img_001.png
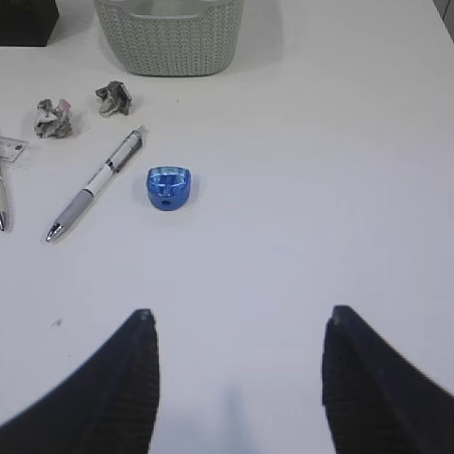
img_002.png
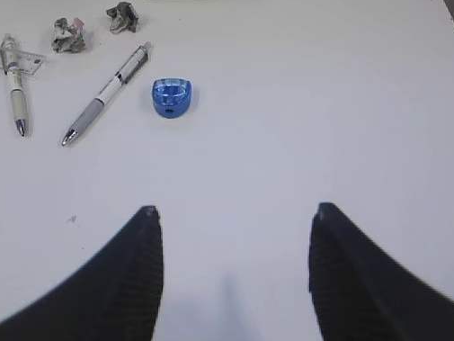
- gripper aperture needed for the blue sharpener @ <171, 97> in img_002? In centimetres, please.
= 3.6
